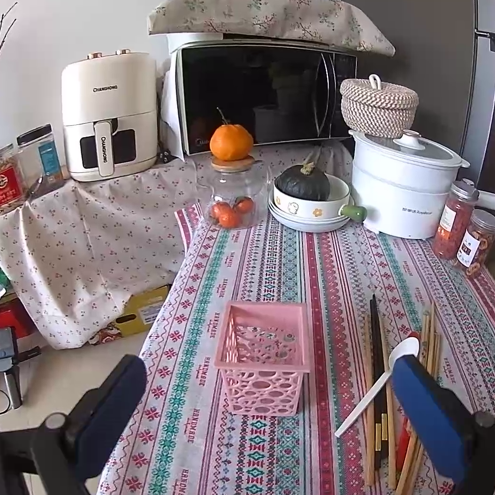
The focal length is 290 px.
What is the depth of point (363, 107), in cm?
48.0
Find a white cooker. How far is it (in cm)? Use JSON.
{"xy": [404, 178], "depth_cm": 45.3}
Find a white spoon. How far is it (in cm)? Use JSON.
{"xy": [409, 346], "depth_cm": 32.7}
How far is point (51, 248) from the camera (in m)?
0.549
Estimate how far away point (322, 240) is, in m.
0.534
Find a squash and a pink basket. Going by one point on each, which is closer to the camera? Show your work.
Squash: pixel (306, 182), depth ~ 51.1 cm
Pink basket: pixel (261, 374), depth ~ 23.1 cm
Compare the depths: 23.1 < 51.1
Answer: pink basket
